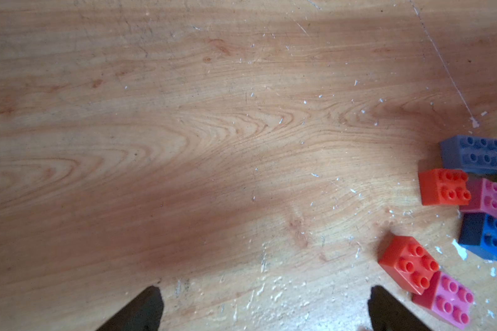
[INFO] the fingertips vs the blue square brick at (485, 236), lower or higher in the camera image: lower
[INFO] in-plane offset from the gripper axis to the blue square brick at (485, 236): right by 20.4cm, down by 4.3cm
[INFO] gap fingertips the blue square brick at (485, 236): 22.5cm
